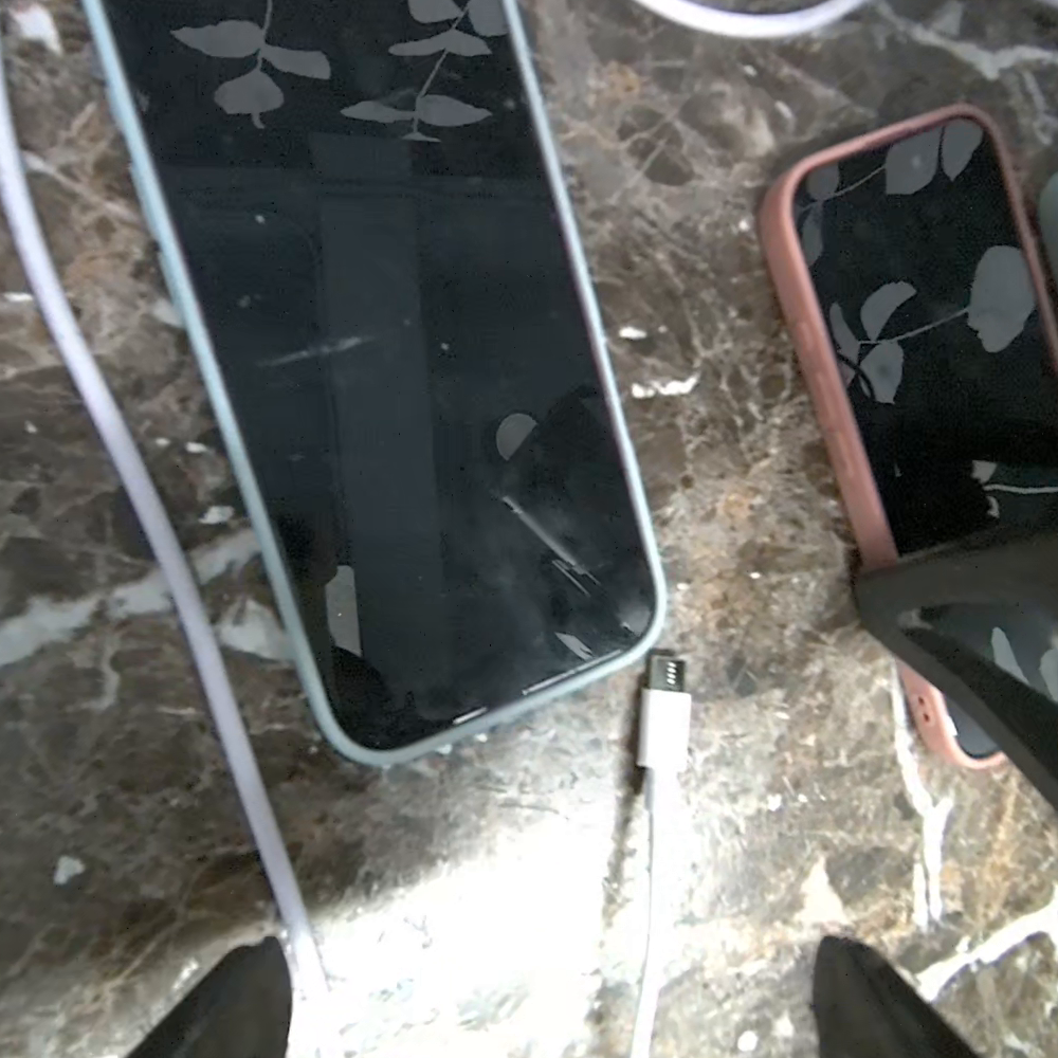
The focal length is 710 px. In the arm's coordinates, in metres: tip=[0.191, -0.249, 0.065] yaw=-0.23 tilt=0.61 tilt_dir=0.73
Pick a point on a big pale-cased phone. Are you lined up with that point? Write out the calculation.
Big pale-cased phone: at (387, 339)
Where the gripper would land if lowered vertically: (450, 841)
Gap right in the image ≈ -0.014 m
Gap up in the image ≈ 0.092 m
Image right, in the arm's axes = (cos(yaw), sin(yaw)) = (cos(-0.23), sin(-0.23)) = (0.974, -0.228)
Image up, in the arm's axes = (-sin(yaw), cos(yaw)) = (0.228, 0.974)
Move = gap right × image right + gap up × image up = -0.014 × (0.974, -0.228) + 0.092 × (0.228, 0.974) = (0.007, 0.093) m
Target = tip + move = (0.191, -0.249) + (0.007, 0.093) = (0.198, -0.156) m
Length of the move = √(0.007² + 0.093²) = 0.093 m
Lined up (within 0.02 m)? 0.093 ≥ 0.02, so no
